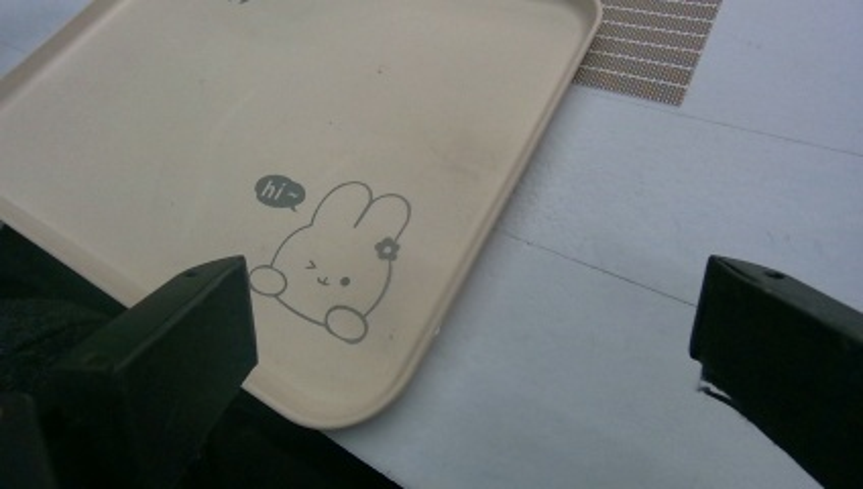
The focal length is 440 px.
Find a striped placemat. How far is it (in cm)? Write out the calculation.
Pixel: (642, 56)
Edge pixels: (601, 24), (697, 59)
Size in pixels = sqrt((697 - 601)**2 + (59 - 24)**2) = 102 px
True size ~ 5.4 cm
Distance from the camera = focal length * true size / size in pixels = 440 * 5.4 / 102 = 23.3 cm
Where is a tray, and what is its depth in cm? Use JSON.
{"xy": [300, 135], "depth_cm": 24.8}
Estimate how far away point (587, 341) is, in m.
0.168
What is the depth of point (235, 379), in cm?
8.2
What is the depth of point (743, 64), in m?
0.215
